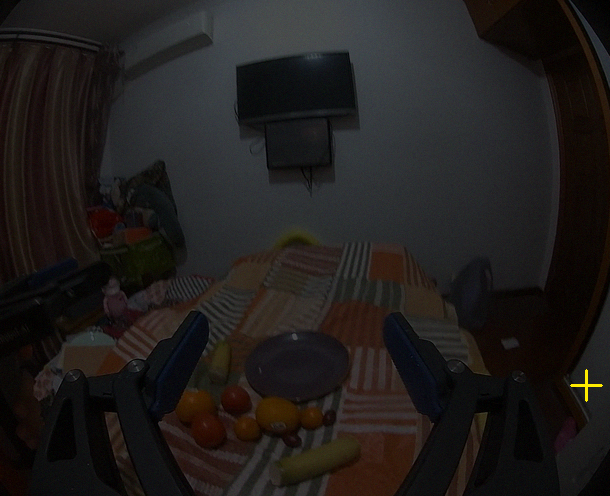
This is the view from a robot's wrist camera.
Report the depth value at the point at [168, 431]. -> 0.24 meters
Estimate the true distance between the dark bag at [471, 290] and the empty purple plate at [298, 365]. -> 1.33 meters
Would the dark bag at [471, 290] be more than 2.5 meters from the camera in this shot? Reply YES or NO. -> NO
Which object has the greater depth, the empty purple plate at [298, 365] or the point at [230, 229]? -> The point at [230, 229]
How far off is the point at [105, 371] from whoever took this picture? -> 0.35 meters
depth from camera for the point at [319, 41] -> 1.20 meters
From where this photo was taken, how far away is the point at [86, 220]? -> 1.30 meters
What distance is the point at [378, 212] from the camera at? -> 1.49 meters
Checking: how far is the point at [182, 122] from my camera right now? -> 1.48 meters
